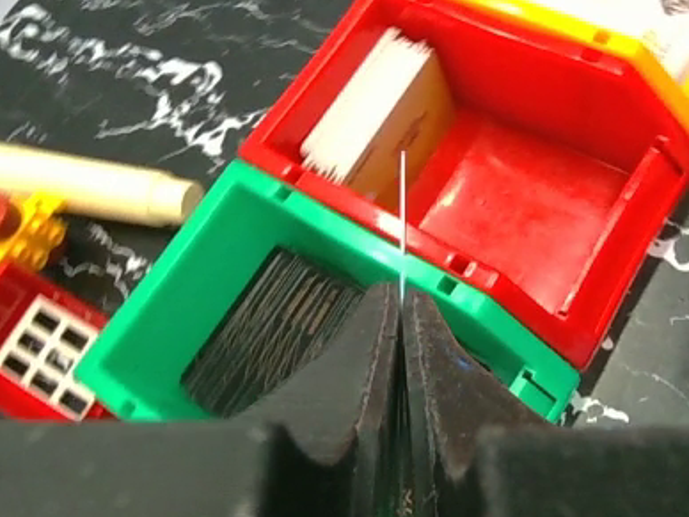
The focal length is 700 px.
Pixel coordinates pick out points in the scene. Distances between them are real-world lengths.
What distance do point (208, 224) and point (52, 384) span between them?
0.471 ft

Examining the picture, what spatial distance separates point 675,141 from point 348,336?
250 millimetres

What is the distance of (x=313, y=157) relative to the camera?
1.124ft

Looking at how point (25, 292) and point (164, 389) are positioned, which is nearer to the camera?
point (164, 389)

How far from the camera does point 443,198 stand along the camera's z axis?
0.38 meters

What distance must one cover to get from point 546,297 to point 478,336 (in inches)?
2.68

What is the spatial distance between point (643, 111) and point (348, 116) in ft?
0.46

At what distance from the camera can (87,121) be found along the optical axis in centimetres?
48.0

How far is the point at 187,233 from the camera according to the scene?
1.069 ft

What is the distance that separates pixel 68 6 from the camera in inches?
20.98

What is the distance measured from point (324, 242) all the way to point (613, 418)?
15.5 cm

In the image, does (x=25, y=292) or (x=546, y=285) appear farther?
(x=25, y=292)

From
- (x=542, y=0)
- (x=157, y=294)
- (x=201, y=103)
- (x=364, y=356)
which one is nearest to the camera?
(x=364, y=356)

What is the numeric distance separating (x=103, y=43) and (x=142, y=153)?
0.358ft

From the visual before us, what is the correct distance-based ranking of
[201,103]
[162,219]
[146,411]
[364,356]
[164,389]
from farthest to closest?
[201,103], [162,219], [164,389], [146,411], [364,356]

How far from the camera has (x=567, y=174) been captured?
1.171 ft

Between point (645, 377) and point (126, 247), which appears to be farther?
point (126, 247)

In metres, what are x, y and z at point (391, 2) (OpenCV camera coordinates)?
(0.024, -0.130, 0.346)

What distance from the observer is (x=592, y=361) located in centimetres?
32.3

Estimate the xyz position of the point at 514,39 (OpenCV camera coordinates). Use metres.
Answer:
(0.078, -0.100, 0.308)

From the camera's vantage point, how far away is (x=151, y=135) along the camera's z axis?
0.46 meters

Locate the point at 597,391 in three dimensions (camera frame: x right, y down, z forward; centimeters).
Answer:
(11.8, 6.2, 31.7)

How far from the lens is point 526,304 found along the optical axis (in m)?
0.28
